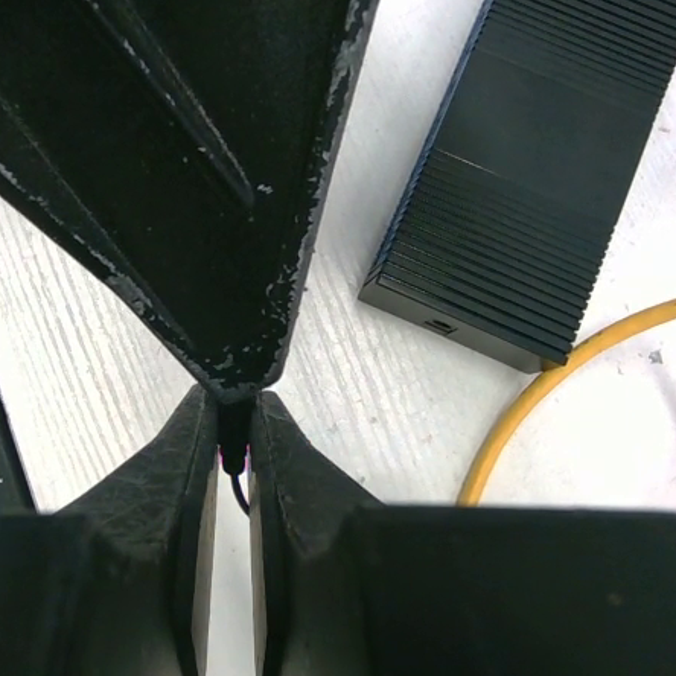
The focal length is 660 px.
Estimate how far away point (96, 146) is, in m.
0.09
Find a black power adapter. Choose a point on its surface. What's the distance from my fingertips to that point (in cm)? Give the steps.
Where the fingertips would meet: at (232, 404), depth ≈ 14.9 cm
Black power adapter: at (495, 244), depth ≈ 21.0 cm
Ahead = object depth - fingertip depth = 21.0 - 14.9 = 6.1 cm
Right of the fingertips ≈ 8.3 cm
Down from the fingertips ≈ -4.3 cm
Distance = √(ahead² + right² + down²) = √(6.1² + 8.3² + (-4.3)²) = 11.2 cm
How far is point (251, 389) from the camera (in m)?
0.11
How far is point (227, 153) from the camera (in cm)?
8.8
